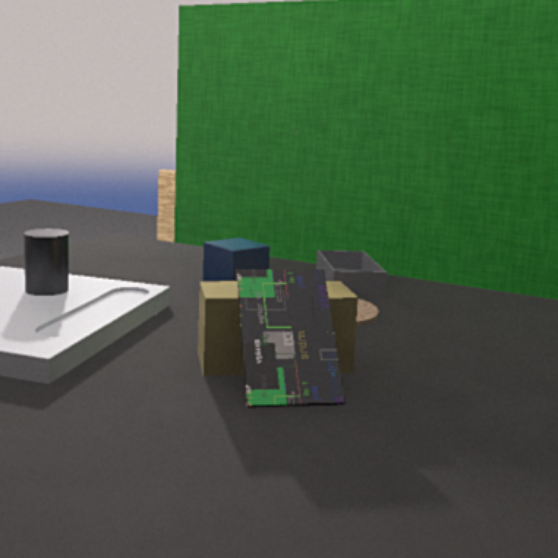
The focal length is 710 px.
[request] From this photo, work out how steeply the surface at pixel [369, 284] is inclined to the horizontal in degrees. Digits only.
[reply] 90
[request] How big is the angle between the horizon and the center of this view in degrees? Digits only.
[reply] 14
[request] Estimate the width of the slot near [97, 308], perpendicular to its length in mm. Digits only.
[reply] 34
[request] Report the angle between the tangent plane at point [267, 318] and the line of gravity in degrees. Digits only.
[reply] 44
